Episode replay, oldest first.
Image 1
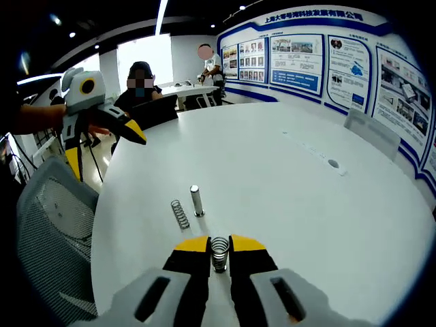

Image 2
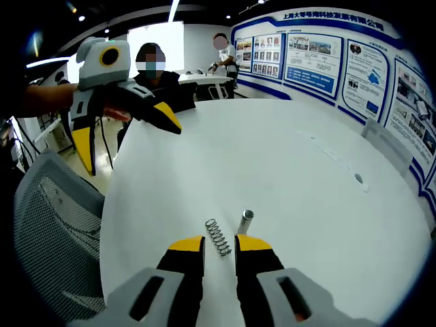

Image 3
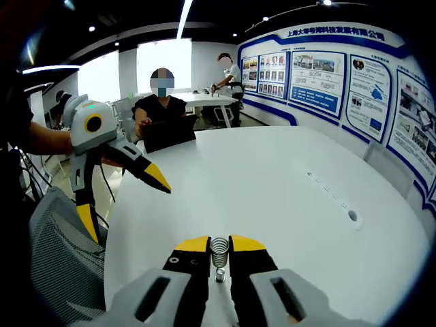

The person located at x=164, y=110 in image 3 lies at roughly 91.1 cm from the camera.
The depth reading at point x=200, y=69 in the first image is 380.5 cm.
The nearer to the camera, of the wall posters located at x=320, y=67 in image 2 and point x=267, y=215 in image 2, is point x=267, y=215 in image 2.
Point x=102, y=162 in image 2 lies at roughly 151.6 cm from the camera.
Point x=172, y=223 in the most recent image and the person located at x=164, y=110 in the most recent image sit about 88.4 cm from each other.
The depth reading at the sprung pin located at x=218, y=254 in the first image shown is 10.5 cm.
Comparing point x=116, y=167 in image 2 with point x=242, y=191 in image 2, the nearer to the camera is point x=242, y=191 in image 2.
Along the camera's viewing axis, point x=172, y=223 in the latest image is 27.1 cm out.
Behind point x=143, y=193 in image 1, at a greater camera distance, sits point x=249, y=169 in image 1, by 5.4 cm.
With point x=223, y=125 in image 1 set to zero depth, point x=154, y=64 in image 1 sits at 261.0 cm.
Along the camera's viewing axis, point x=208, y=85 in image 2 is 208.1 cm out.
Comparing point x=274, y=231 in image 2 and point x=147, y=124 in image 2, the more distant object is point x=147, y=124 in image 2.
